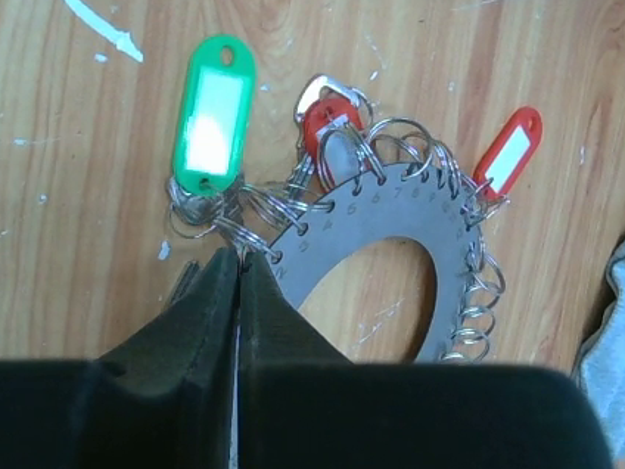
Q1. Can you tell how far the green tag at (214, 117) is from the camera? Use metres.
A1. approximately 0.170 metres

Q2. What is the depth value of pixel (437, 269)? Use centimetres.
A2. approximately 23.9 centimetres

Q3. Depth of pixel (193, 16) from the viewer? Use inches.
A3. approximately 6.4 inches

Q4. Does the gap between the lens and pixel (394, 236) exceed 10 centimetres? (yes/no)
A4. yes

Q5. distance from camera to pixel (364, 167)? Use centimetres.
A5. approximately 20.0 centimetres

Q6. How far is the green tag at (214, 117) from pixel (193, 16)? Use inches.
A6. approximately 1.2 inches

